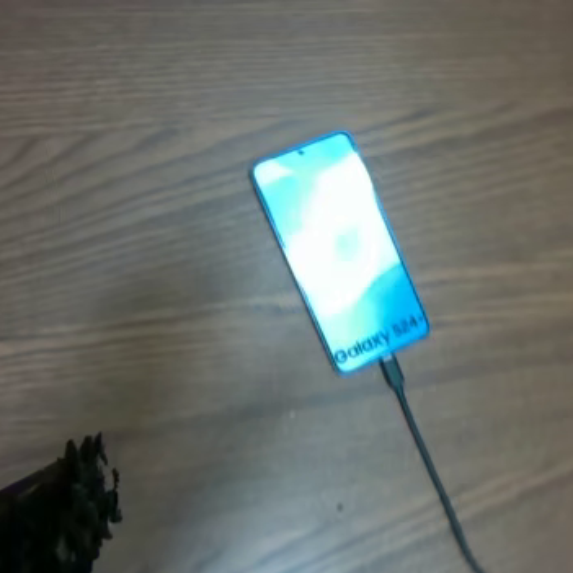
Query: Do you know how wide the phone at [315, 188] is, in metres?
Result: 0.076 metres
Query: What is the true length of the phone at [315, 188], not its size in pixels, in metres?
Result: 0.156 metres
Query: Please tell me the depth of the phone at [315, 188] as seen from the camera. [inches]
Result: 14.4 inches
